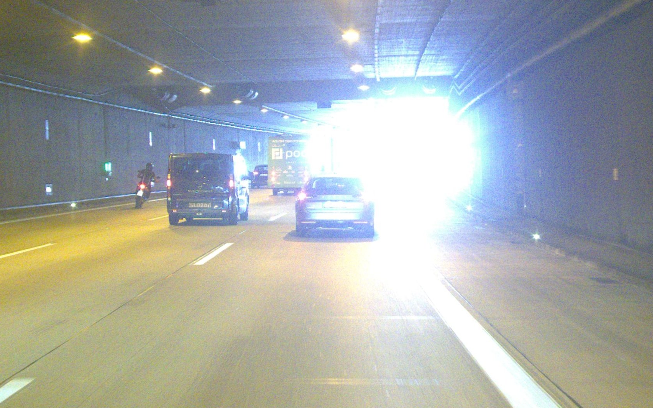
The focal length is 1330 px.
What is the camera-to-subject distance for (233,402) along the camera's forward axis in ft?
28.6

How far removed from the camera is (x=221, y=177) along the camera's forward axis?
34.5 meters

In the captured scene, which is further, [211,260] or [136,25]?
[136,25]

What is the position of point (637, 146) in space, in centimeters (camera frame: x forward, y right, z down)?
(2280, 533, -99)

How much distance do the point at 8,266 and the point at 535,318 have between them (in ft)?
33.0

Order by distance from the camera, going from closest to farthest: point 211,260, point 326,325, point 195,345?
1. point 195,345
2. point 326,325
3. point 211,260

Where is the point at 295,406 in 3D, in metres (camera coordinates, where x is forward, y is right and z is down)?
(8.60, -0.20, 1.30)

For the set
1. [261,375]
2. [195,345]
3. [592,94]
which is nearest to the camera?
[261,375]

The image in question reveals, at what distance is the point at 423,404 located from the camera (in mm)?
8661

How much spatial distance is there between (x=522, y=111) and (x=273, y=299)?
84.6 ft

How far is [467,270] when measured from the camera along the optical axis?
2000 centimetres

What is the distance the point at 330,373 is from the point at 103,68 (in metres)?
35.5

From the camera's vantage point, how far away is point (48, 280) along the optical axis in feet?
59.6

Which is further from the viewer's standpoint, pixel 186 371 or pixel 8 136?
pixel 8 136

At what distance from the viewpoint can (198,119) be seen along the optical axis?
259ft

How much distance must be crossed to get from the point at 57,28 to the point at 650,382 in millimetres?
24485

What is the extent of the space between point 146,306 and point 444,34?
23539mm

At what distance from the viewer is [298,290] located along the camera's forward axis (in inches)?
663

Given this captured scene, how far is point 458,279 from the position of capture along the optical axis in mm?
18619

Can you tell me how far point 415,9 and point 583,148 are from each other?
5.16 m

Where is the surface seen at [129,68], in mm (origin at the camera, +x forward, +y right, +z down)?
(45155, -6677, -4569)

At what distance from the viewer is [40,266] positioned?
67.3 feet

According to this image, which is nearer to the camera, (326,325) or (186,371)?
(186,371)
